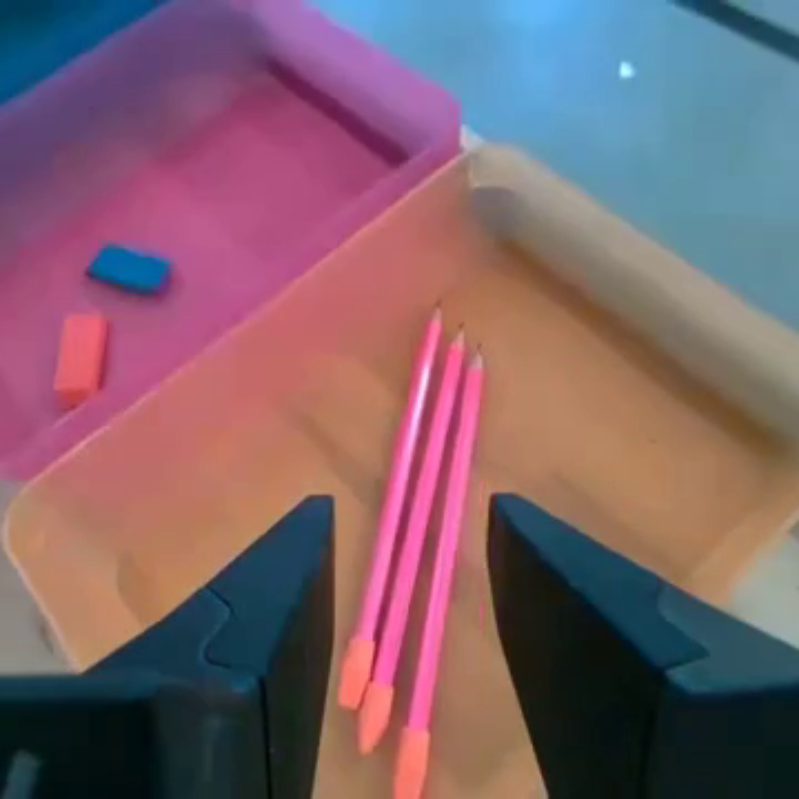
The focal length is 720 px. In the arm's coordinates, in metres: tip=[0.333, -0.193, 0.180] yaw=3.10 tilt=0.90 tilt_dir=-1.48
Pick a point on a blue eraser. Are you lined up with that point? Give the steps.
Blue eraser: pixel (123, 267)
Where the gripper would land if lowered vertically: (457, 701)
Error right in the image ≈ -0.162 m
Error up in the image ≈ 0.215 m
Image right, in the arm's axes = (cos(yaw), sin(yaw)) = (cos(3.10), sin(3.10)) = (-0.999, 0.042)
Image up, in the arm's axes = (-sin(yaw), cos(yaw)) = (-0.042, -0.999)
Move = error right * image right + error up * image up = -0.162 * (-0.999, 0.042) + 0.215 * (-0.042, -0.999) = (0.153, -0.222) m
Target = tip + move = (0.333, -0.193) + (0.153, -0.222) = (0.486, -0.415) m
Distance to move = sqrt(0.153^2 + (-0.222)^2) = 0.270 m
Lined up (within 0.02 m)? 0.270 >= 0.02, so no
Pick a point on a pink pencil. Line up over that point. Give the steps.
Pink pencil: pixel (360, 655)
Where the gripper would land if lowered vertically: (457, 701)
Error right in the image ≈ -0.036 m
Error up in the image ≈ 0.016 m
Image right, in the arm's axes = (cos(yaw), sin(yaw)) = (cos(3.10), sin(3.10)) = (-0.999, 0.042)
Image up, in the arm's axes = (-sin(yaw), cos(yaw)) = (-0.042, -0.999)
Move = error right * image right + error up * image up = -0.036 * (-0.999, 0.042) + 0.016 * (-0.042, -0.999) = (0.035, -0.017) m
Target = tip + move = (0.333, -0.193) + (0.035, -0.017) = (0.368, -0.210) m
Distance to move = sqrt(0.035^2 + (-0.017)^2) = 0.039 m
Already lined up (within 0.02 m)? 0.039 >= 0.02, so no
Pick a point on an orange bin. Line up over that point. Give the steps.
Orange bin: pixel (680, 422)
Where the gripper would land if lowered vertically: (457, 701)
Error right in the image ≈ 0.103 m
Error up in the image ≈ 0.109 m
Image right, in the arm's axes = (cos(yaw), sin(yaw)) = (cos(3.10), sin(3.10)) = (-0.999, 0.042)
Image up, in the arm's axes = (-sin(yaw), cos(yaw)) = (-0.042, -0.999)
Move = error right * image right + error up * image up = 0.103 * (-0.999, 0.042) + 0.109 * (-0.042, -0.999) = (-0.107, -0.105) m
Target = tip + move = (0.333, -0.193) + (-0.107, -0.105) = (0.226, -0.298) m
Distance to move = sqrt((-0.107)^2 + (-0.105)^2) = 0.150 m
Already lined up (within 0.02 m)? 0.150 >= 0.02, so no
